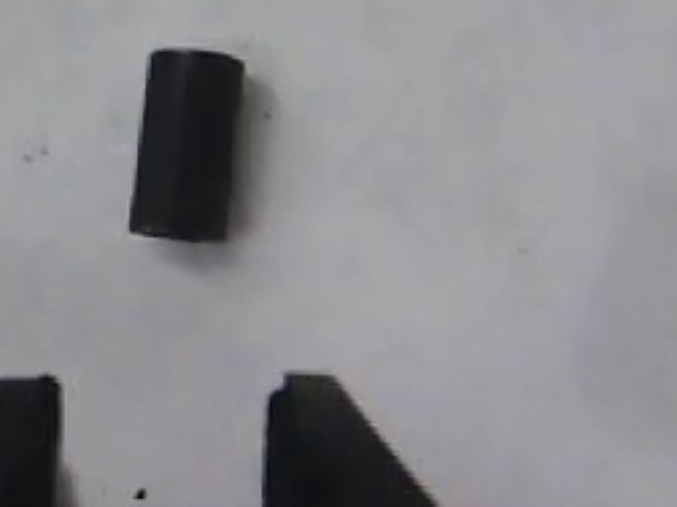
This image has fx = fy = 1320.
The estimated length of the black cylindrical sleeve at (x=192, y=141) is 34 millimetres.
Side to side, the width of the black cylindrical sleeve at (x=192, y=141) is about 18 millimetres.
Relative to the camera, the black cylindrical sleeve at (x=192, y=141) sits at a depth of 237 millimetres.
